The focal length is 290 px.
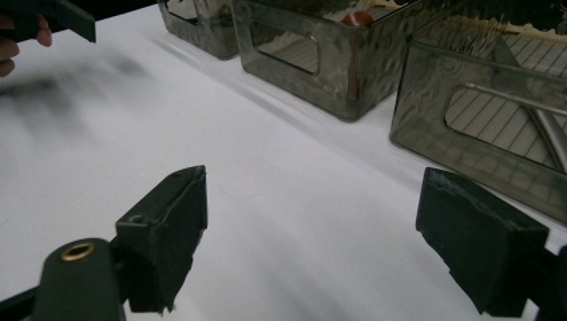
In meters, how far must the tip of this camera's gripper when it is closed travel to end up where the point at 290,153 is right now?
0.10

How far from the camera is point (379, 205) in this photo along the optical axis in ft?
0.57

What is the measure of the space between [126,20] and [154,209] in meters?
0.52

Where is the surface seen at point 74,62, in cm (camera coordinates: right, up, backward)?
(-27.1, 12.7, -37.4)

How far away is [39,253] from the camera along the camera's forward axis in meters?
0.17

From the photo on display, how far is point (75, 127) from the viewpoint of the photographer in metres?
0.27

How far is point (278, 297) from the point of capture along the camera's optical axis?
0.467 feet

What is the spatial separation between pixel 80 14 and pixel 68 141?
0.401 feet

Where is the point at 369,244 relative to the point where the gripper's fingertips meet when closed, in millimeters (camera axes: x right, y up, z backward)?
(38, -39, -44)

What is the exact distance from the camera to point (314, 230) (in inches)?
6.54

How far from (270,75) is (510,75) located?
189 mm

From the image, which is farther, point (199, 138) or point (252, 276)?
point (199, 138)

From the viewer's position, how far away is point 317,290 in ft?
0.47

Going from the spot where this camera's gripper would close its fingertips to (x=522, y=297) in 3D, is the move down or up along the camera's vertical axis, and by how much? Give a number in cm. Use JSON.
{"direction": "down", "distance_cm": 2.4}

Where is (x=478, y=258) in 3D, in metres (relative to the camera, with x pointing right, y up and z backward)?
(0.048, -0.024, -0.071)

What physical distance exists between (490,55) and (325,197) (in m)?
0.25

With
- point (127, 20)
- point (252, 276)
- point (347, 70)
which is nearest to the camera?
point (252, 276)

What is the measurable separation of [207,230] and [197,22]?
0.871 ft

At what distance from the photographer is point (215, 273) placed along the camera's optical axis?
0.508ft

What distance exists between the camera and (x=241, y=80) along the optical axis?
11.72 inches

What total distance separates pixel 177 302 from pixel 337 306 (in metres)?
0.08

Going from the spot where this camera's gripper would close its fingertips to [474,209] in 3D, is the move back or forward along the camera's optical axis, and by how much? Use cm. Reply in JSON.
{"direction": "back", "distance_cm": 4.0}

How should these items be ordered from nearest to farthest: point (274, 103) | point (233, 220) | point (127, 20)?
1. point (233, 220)
2. point (274, 103)
3. point (127, 20)

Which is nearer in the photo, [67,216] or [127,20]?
[67,216]

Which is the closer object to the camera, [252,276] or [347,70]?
[252,276]

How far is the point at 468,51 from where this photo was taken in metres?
0.26

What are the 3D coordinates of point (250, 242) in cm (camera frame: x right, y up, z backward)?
(-1.8, -4.7, -16.5)
